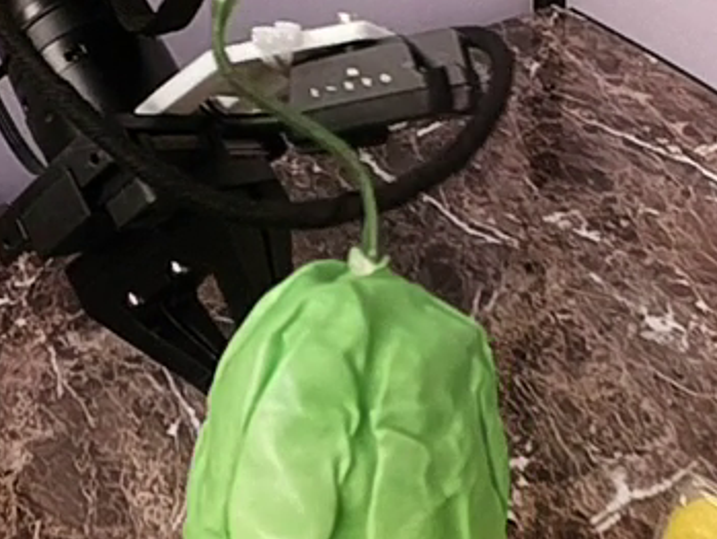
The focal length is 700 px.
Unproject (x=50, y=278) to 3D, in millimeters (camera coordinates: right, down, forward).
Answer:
(-234, 9, 500)

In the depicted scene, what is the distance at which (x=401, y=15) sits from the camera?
718mm

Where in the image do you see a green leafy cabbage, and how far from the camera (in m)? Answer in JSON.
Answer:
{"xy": [354, 496], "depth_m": 0.070}

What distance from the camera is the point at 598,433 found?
36.3 cm

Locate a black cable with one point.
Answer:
(489, 103)

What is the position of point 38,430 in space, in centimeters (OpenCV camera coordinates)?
(-19.8, 10.3, 40.0)

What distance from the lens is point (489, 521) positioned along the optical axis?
0.256 ft

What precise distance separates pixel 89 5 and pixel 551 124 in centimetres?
43.9

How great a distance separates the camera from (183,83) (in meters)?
0.195

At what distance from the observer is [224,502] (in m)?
0.073

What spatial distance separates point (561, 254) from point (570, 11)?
1.255 feet

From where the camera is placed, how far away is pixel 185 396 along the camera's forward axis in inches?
16.19

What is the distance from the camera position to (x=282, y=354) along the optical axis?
0.253ft

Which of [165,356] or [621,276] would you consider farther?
[621,276]

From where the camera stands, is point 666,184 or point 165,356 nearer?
point 165,356

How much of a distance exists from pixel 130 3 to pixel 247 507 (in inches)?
7.58

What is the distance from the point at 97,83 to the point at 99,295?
0.068 meters

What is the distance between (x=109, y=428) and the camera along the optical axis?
0.398 metres

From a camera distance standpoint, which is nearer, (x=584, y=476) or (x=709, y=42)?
(x=584, y=476)
